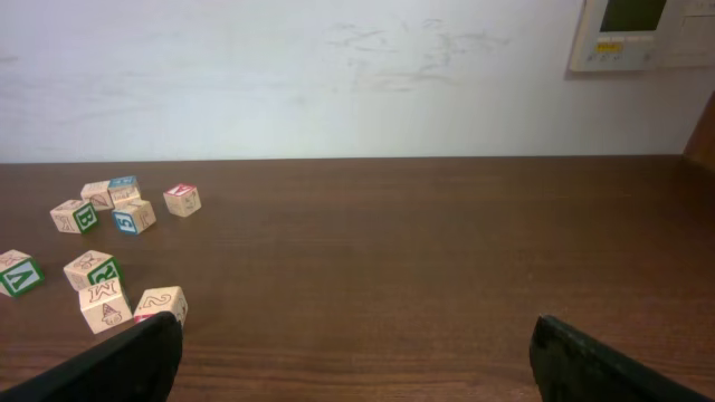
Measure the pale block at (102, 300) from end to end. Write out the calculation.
Physical size ≈ 3.9 cm
Edges: (96, 285), (112, 326)
Size in the image = sqrt((112 - 96)^2 + (326 - 285)^2) = 44 px
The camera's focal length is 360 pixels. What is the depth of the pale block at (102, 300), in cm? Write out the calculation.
Depth = focal length * physical size / size in the image = 360 * 3.9 / 44 = 31.9 cm
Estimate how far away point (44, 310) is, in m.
0.34
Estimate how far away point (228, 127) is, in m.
0.62
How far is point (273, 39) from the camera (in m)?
0.54
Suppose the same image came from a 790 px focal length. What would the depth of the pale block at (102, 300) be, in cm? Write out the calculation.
Depth = focal length * physical size / size in the image = 790 * 3.9 / 44 = 70.0 cm
